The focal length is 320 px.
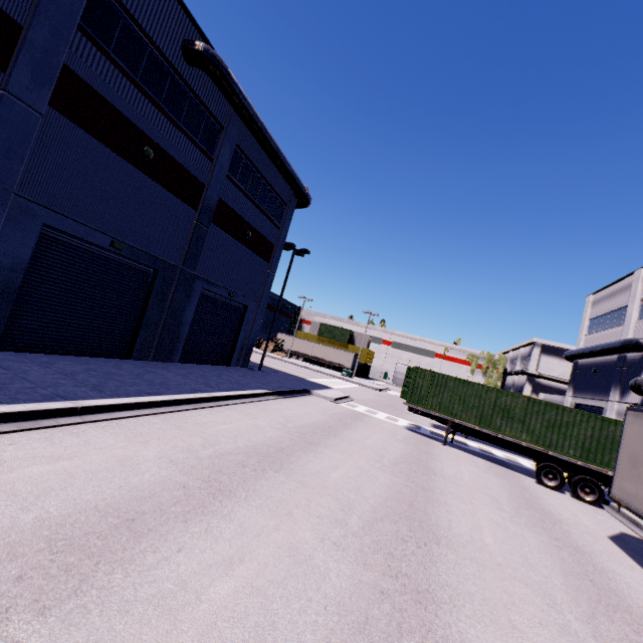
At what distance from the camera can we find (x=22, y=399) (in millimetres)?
7117

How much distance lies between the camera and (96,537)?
4.17m

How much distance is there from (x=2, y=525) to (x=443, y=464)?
1298 cm

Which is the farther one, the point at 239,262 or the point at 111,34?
the point at 239,262

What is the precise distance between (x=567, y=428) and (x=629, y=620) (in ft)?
33.4

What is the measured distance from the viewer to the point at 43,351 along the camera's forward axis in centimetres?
1189

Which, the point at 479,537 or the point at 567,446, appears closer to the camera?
the point at 479,537

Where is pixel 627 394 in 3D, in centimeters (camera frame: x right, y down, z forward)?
(2083, 496, 2189)

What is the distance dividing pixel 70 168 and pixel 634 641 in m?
18.1

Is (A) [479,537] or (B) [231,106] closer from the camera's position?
(A) [479,537]

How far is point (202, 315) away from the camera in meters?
19.2

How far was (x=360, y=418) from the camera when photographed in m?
17.9

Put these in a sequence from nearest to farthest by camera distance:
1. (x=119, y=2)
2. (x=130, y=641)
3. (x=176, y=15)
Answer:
1. (x=130, y=641)
2. (x=119, y=2)
3. (x=176, y=15)

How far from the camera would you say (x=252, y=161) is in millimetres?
19672

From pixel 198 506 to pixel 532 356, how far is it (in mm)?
68698

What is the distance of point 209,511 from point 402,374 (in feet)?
214

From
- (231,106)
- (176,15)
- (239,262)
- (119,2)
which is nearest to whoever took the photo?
(119,2)

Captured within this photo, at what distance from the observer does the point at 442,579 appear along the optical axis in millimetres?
5344

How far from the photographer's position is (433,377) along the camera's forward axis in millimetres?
17812

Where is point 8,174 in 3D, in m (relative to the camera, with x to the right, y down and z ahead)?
(-9.24, -4.35, 9.49)

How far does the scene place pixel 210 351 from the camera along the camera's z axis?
20656 millimetres

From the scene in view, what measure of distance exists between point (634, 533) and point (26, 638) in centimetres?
1601

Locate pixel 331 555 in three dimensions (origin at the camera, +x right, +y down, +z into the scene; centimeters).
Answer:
(15, 374, 515)
